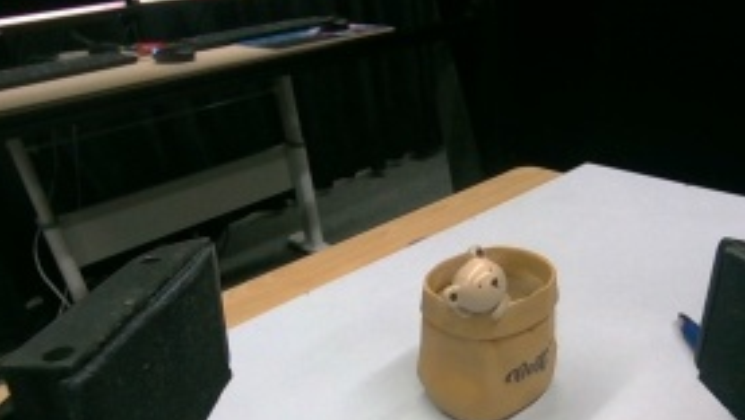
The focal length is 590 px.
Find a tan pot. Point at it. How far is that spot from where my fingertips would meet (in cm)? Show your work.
Where the fingertips would meet: pixel (474, 307), depth ~ 11.2 cm
Tan pot: pixel (488, 356), depth ~ 31.6 cm
Forward = object depth - fingertip depth = 31.6 - 11.2 = 20.4 cm
Right of the fingertips ~ 2.6 cm
Down from the fingertips ~ 3.0 cm
Total distance = sqrt(forward**2 + right**2 + down**2) = sqrt(20.4**2 + 2.6**2 + 3.0**2) = 20.8 cm
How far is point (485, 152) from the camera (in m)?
1.59
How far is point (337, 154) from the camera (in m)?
2.54
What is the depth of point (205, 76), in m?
1.15
